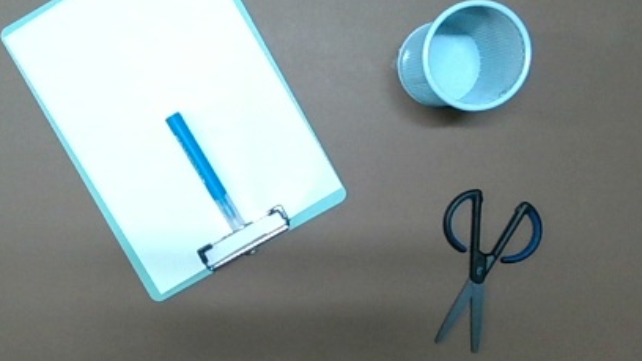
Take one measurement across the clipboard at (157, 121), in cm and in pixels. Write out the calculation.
Physical size ~ 22.0 cm
Edges: (77, 168), (271, 57)
Apparent size = sqrt((271 - 77)**2 + (168 - 57)**2) = 224 px
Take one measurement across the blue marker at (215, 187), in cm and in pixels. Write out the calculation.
Physical size ~ 12.9 cm
Edges: (172, 116), (240, 229)
Apparent size = sqrt((240 - 172)**2 + (229 - 116)**2) = 132 px
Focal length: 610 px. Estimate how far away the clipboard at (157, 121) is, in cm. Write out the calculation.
Distance = focal length * physical size / apparent size = 610 * 22.0 / 224 = 59.9 cm
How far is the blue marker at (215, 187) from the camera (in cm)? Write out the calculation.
Distance = focal length * physical size / apparent size = 610 * 12.9 / 132 = 59.6 cm
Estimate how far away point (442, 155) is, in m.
0.599
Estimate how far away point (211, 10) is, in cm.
58.9
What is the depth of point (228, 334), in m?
0.618
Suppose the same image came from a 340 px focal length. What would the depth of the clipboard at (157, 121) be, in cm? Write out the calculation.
Distance = focal length * physical size / apparent size = 340 * 22.0 / 224 = 33.4 cm
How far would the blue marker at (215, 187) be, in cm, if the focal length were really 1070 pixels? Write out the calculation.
Distance = focal length * physical size / apparent size = 1070 * 12.9 / 132 = 104.6 cm
